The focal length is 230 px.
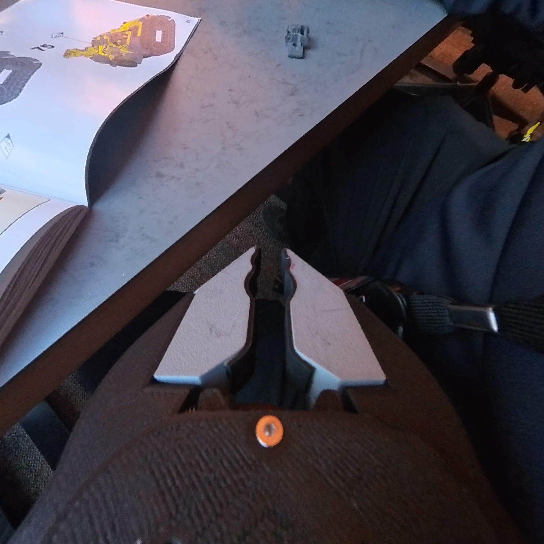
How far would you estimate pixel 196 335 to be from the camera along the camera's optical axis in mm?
76

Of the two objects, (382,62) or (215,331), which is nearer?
(215,331)

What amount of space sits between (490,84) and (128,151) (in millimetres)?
1338

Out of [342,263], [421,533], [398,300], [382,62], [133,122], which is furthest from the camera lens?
[342,263]

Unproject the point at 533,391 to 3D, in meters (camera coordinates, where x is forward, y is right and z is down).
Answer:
(0.082, 0.094, 0.043)

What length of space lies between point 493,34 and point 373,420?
391 millimetres

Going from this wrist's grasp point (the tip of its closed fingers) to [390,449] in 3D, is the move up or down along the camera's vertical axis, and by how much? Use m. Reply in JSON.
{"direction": "down", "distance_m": 0.052}

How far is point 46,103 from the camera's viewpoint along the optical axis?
117 millimetres

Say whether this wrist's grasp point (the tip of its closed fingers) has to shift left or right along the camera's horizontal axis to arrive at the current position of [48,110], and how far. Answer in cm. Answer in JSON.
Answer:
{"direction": "left", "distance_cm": 11.3}

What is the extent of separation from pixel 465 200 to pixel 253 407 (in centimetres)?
21.6

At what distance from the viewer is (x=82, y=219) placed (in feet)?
0.38

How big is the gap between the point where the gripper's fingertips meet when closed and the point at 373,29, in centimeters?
20.6

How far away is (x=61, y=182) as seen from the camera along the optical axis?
112mm

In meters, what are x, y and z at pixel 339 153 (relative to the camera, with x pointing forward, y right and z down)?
(0.288, 0.085, -0.150)

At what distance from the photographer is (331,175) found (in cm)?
29.5

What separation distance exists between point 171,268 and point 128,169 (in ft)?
0.20

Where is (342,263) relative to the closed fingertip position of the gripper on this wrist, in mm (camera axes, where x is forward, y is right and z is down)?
(128, 87, 5)

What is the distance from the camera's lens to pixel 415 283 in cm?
13.2

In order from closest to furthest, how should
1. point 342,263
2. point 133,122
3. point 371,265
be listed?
point 133,122
point 371,265
point 342,263

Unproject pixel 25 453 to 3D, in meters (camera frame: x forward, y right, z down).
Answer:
(0.602, -0.650, 0.479)

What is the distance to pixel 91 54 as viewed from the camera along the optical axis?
147mm

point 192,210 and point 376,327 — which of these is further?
point 192,210

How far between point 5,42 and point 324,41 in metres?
0.21

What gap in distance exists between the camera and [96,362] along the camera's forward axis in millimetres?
226

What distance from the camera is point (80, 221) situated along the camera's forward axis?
114 millimetres

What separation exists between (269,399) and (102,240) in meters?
0.18
